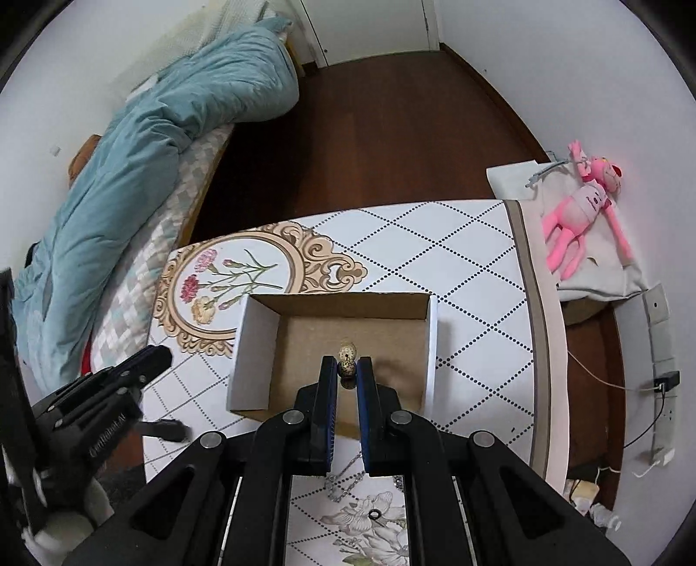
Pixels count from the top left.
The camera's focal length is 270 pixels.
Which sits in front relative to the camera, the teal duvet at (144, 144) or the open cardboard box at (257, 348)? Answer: the open cardboard box
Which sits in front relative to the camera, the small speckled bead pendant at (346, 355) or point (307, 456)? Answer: point (307, 456)
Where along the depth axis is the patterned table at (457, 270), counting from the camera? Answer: about 28.0 cm
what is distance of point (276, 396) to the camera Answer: about 28.2 cm
